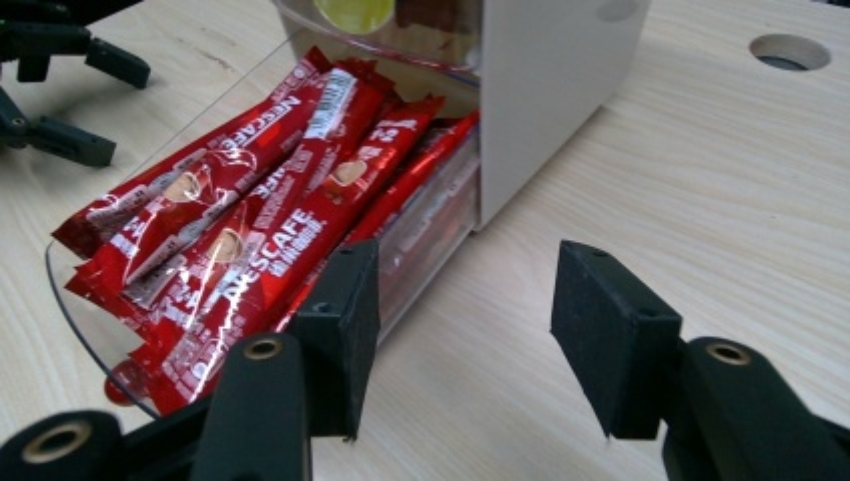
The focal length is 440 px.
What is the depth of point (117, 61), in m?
0.34
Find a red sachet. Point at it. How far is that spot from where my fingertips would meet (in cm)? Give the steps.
Where the fingertips would meet: at (458, 273), depth ≈ 11.2 cm
Red sachet: at (305, 237), depth ≈ 14.9 cm
Ahead = object depth − fingertip depth = 14.9 − 11.2 = 3.7 cm
Right of the fingertips ≈ -4.9 cm
Down from the fingertips ≈ -1.0 cm
Total distance = √(ahead² + right² + down²) = √(3.7² + (-4.9)² + (-1.0)²) = 6.2 cm
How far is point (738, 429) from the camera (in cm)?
5.3
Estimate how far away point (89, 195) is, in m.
0.28
